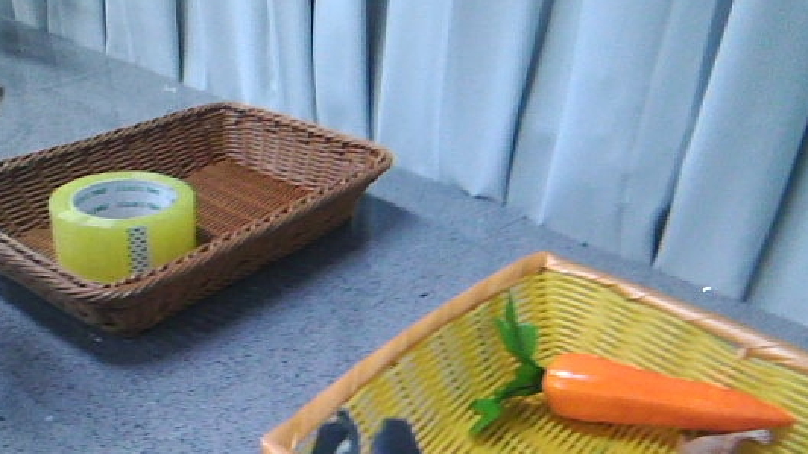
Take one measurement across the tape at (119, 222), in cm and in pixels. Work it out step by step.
Physical size ≈ 10.6 cm
Edge pixels: (52, 234), (195, 215)
Size in the image = √((195 - 52)² + (234 - 215)²) = 144 px
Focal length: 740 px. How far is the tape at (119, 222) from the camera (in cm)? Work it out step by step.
Depth = focal length × physical size / size in the image = 740 × 10.6 / 144 = 54.5 cm
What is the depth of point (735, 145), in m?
0.58
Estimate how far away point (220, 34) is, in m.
0.96
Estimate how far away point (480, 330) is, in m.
0.49
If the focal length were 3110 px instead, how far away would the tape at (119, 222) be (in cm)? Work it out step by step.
Depth = focal length × physical size / size in the image = 3110 × 10.6 / 144 = 228.9 cm
